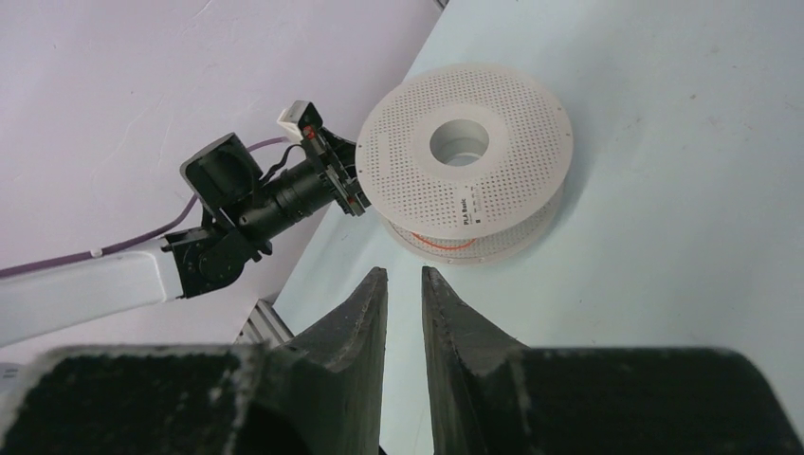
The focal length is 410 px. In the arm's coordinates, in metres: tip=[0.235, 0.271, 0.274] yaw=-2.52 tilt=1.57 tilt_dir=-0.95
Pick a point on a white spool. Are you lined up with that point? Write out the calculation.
White spool: pixel (465, 141)
Spot straight below the gripper: (645, 414)
Error right in the image ≈ -0.046 m
Error up in the image ≈ 0.241 m
Image right, in the arm's axes = (cos(yaw), sin(yaw)) = (cos(-2.52), sin(-2.52)) = (-0.813, -0.582)
Image up, in the arm's axes = (-sin(yaw), cos(yaw)) = (0.582, -0.813)
Move = error right × image right + error up × image up = -0.046 × (-0.813, -0.582) + 0.241 × (0.582, -0.813) = (0.178, -0.169) m
Goal = tip + move = (0.235, 0.271) + (0.178, -0.169) = (0.413, 0.102) m
Length of the move = √(0.178² + (-0.169)²) = 0.245 m
Lined up (within 0.02 m)? 0.245 ≥ 0.02, so no
